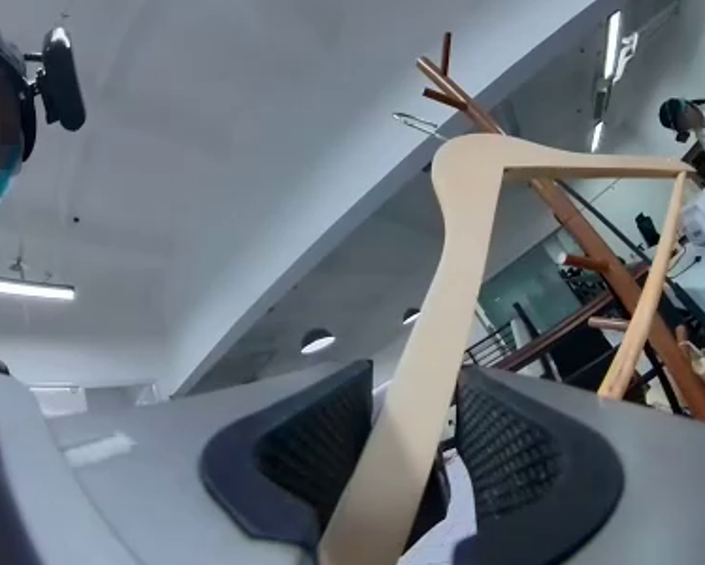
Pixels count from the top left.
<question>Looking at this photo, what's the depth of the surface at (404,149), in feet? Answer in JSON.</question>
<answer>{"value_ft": 4.7}</answer>
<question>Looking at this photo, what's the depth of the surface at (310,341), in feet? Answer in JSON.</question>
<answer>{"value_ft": 13.9}</answer>
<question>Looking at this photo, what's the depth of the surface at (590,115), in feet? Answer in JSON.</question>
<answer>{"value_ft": 11.7}</answer>
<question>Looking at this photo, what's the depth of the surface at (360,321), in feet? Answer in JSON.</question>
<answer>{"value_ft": 24.7}</answer>
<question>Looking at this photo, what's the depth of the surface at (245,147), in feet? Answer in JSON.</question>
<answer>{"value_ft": 8.3}</answer>
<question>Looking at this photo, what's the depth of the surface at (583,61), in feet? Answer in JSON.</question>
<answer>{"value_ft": 7.7}</answer>
